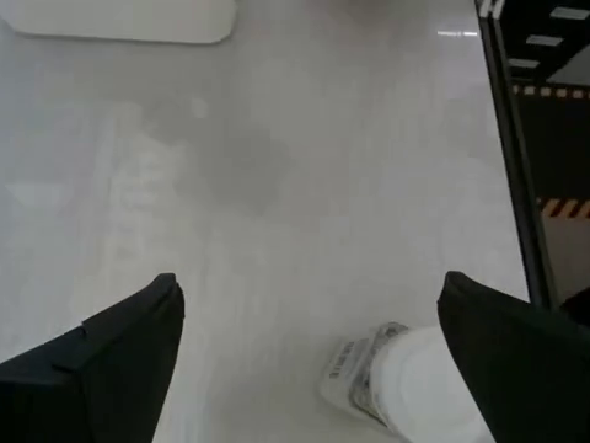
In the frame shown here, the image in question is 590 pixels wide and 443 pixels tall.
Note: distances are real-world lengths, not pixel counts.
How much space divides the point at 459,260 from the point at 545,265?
65 millimetres

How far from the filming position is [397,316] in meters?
0.27

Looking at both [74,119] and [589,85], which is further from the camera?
[589,85]

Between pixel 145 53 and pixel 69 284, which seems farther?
pixel 145 53

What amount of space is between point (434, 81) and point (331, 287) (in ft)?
0.66

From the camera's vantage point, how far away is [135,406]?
75 mm

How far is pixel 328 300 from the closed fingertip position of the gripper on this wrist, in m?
0.16

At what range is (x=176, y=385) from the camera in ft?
0.77

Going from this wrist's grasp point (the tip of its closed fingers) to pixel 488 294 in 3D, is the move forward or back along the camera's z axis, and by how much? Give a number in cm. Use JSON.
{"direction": "back", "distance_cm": 1.9}

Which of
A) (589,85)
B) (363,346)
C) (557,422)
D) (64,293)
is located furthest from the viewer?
(589,85)

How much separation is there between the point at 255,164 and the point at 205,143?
0.130 ft

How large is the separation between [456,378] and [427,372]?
0.46 inches

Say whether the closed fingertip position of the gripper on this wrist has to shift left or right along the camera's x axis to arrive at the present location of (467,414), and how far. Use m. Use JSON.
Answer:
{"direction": "right", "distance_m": 0.059}

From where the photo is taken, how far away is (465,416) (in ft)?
0.48

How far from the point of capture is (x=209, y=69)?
0.31 meters

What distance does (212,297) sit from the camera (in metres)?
0.26

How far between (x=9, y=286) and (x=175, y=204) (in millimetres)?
114

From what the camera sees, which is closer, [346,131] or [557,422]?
[557,422]

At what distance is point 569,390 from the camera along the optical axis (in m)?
0.07

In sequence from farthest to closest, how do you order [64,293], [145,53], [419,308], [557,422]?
[145,53] > [419,308] > [64,293] > [557,422]

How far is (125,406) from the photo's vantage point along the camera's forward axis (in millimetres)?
71

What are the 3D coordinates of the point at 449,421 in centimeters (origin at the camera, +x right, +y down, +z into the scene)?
(5.6, 7.2, 14.6)

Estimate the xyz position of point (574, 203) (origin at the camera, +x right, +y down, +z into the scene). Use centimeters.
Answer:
(89.8, -5.7, 132.0)

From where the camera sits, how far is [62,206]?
0.26 metres

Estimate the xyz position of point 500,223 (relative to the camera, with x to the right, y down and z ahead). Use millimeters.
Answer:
(154, 1, 307)

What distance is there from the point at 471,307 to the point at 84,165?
0.871 feet

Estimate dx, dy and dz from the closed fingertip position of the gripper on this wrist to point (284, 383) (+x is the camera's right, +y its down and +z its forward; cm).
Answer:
(-1.1, 8.0, 13.5)
